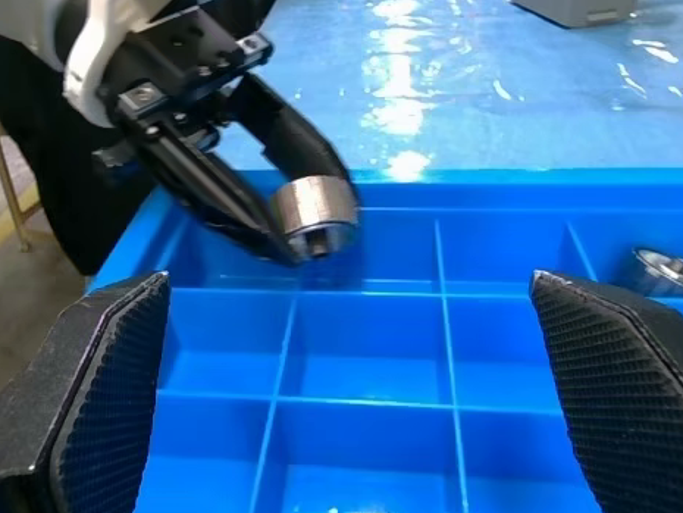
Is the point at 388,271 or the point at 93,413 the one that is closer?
the point at 93,413

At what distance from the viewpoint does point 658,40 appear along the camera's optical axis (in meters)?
0.56

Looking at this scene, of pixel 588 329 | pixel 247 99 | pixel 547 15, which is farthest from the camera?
pixel 547 15

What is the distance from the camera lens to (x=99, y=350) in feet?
0.23

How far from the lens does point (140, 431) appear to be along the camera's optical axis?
0.08 metres

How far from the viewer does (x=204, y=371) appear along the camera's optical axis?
23.1cm

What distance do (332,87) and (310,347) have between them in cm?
33.1

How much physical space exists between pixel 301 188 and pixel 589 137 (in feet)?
0.90

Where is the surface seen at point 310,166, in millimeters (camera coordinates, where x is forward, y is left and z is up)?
(236, 13, 37)

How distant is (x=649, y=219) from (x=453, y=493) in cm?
14.1

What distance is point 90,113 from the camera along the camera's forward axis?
215mm

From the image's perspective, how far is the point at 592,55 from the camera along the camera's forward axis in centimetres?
53.3

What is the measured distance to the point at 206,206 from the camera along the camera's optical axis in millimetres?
204

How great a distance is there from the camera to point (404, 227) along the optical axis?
0.828 ft

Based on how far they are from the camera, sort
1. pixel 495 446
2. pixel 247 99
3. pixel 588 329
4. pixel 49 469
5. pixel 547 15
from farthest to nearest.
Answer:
1. pixel 547 15
2. pixel 247 99
3. pixel 495 446
4. pixel 588 329
5. pixel 49 469

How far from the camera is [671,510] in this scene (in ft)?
0.24

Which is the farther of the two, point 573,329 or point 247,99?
point 247,99

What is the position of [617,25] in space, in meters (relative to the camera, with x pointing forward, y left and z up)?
(0.599, -0.277, 0.233)

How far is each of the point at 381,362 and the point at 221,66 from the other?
13.0cm

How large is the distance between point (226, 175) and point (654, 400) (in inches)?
6.24

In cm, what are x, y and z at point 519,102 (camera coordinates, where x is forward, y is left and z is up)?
(46.0, -13.7, 12.0)

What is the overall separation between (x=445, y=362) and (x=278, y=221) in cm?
7.8
